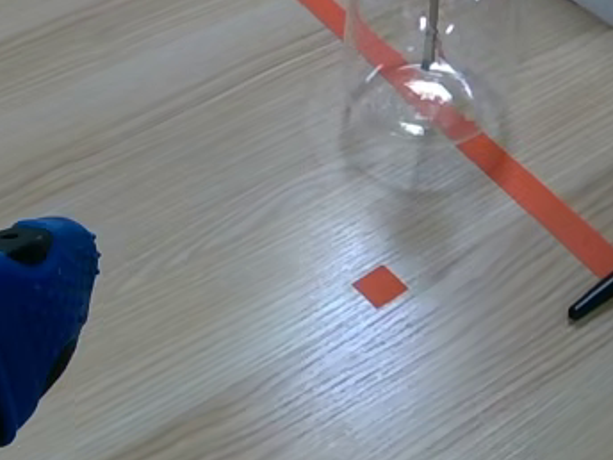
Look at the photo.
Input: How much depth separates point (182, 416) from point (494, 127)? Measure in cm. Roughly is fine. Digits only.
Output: 10
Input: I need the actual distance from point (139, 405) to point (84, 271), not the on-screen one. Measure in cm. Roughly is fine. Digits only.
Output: 22
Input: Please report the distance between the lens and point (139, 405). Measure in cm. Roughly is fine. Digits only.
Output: 31
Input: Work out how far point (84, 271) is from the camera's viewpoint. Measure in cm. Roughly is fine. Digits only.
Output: 11
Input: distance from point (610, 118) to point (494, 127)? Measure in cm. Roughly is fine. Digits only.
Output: 7
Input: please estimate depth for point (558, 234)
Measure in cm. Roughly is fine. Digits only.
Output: 36
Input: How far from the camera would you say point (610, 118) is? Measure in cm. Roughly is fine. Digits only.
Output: 40
